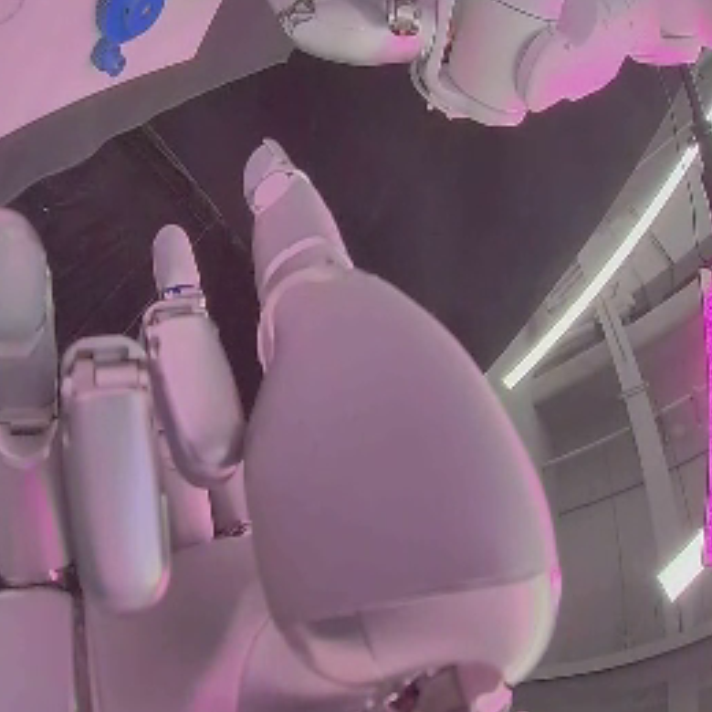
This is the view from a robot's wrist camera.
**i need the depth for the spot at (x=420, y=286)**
119.3 cm

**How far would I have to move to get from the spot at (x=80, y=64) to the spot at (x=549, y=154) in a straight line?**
126.4 cm

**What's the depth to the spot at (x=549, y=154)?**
106.7 cm

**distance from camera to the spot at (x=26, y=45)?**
12.1 cm

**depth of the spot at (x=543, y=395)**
265.6 cm

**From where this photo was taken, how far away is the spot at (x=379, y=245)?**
112.7 cm

